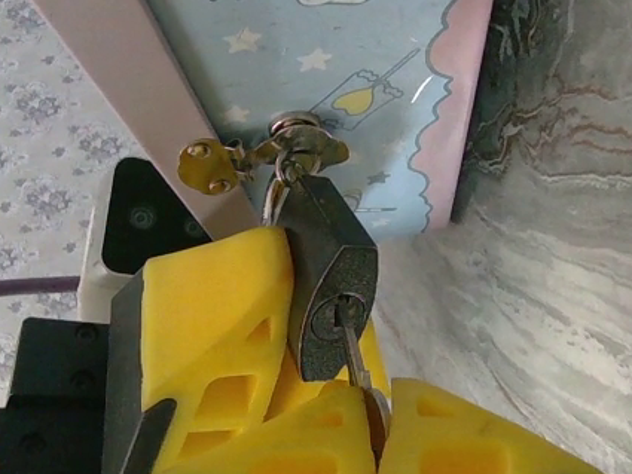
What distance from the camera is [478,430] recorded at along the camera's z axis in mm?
74

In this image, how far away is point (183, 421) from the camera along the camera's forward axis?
118mm

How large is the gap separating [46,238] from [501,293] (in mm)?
649

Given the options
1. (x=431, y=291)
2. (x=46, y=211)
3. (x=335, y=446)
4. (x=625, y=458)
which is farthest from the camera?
(x=46, y=211)

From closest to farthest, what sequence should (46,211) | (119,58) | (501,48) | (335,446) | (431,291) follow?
1. (335,446)
2. (119,58)
3. (501,48)
4. (431,291)
5. (46,211)

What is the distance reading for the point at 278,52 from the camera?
11.2 cm

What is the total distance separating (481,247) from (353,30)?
0.099 m

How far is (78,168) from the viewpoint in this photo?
0.719 m

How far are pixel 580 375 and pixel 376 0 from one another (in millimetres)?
100

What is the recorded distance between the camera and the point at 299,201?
121 millimetres

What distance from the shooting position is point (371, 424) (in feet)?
0.257

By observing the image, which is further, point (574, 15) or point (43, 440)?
point (43, 440)

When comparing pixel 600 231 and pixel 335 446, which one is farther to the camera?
pixel 600 231

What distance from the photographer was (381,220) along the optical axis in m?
0.186

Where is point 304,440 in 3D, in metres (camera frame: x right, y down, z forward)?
(-0.001, 0.025, 0.075)

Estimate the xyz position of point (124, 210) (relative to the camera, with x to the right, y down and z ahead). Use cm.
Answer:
(-6.2, -0.9, 19.6)

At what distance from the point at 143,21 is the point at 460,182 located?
0.410 ft

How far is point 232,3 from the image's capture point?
10.0 centimetres

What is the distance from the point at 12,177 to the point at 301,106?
68.5 centimetres

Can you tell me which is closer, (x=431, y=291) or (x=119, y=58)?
(x=119, y=58)

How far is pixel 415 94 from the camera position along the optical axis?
13.2cm

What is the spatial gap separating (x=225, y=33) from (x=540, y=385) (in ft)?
0.413

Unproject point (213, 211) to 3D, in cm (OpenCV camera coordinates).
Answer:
(-2.5, -0.7, 14.9)
